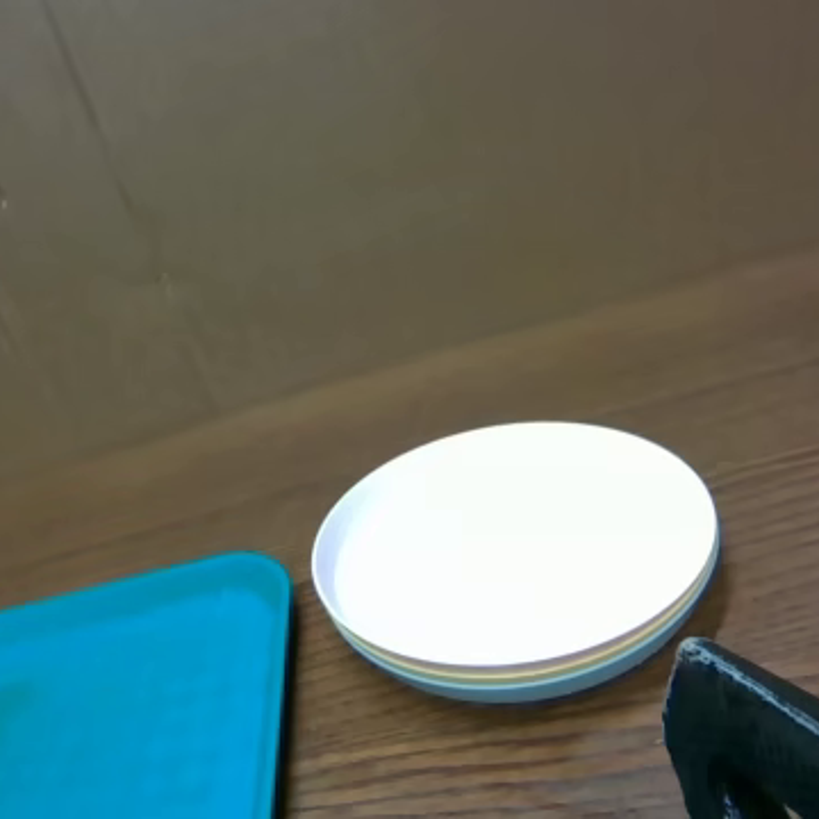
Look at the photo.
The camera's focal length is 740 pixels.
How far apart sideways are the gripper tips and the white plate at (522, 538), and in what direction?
Right by 4.1 inches
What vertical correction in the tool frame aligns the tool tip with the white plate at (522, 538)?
Down by 5.6 inches
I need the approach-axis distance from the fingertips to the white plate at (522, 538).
9.4 inches
